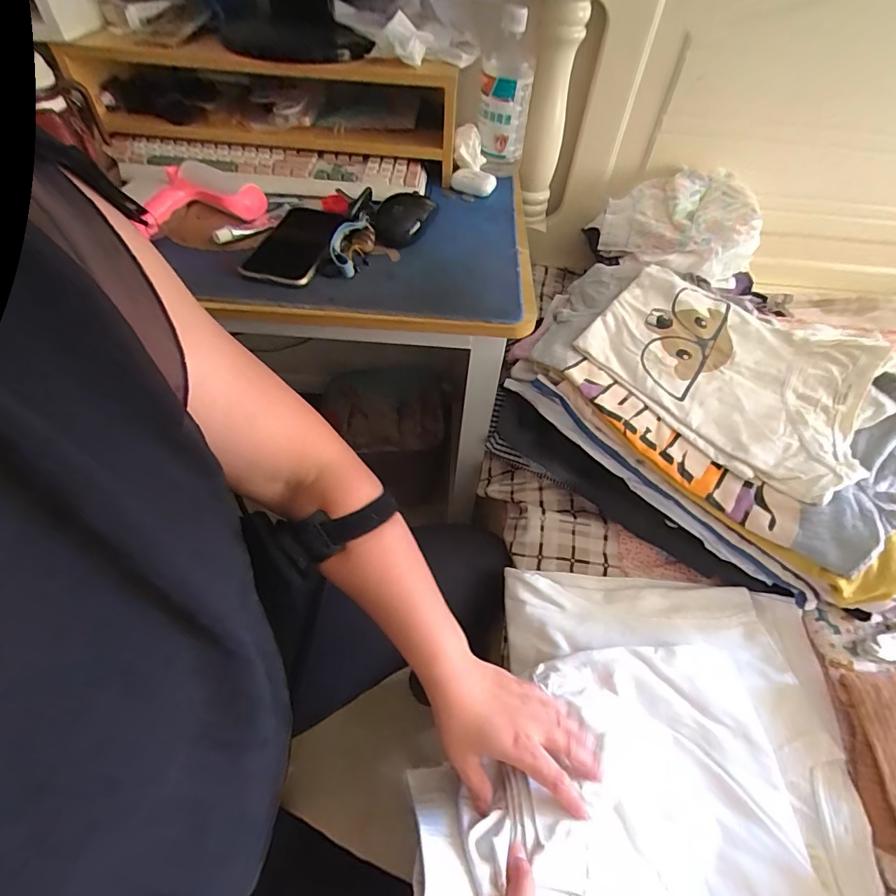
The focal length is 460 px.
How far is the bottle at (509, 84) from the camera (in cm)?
58.7
